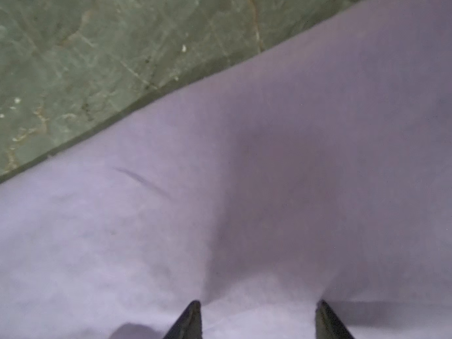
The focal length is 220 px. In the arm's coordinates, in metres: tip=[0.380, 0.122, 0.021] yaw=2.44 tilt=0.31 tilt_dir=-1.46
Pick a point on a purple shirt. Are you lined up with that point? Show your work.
Purple shirt: pixel (384, 124)
Where the gripper would land: (261, 294)
Offset right in the picture: about 0.043 m
Offset up in the picture: about 0.073 m
Picture right, in the arm's axes = (cos(yaw), sin(yaw)) = (cos(2.44), sin(2.44)) = (-0.764, 0.645)
Picture up, in the arm's axes = (-sin(yaw), cos(yaw)) = (-0.645, -0.764)
Move = offset right * picture right + offset up * picture up = 0.043 * (-0.764, 0.645) + 0.073 * (-0.645, -0.764) = (-0.080, -0.028) m
Goal = tip + move = (0.380, 0.122) + (-0.080, -0.028) = (0.300, 0.094) m
Length of the move = sqrt((-0.080)^2 + (-0.028)^2) = 0.085 m
Lined up (within 0.02 m)? 0.085 >= 0.02, so no
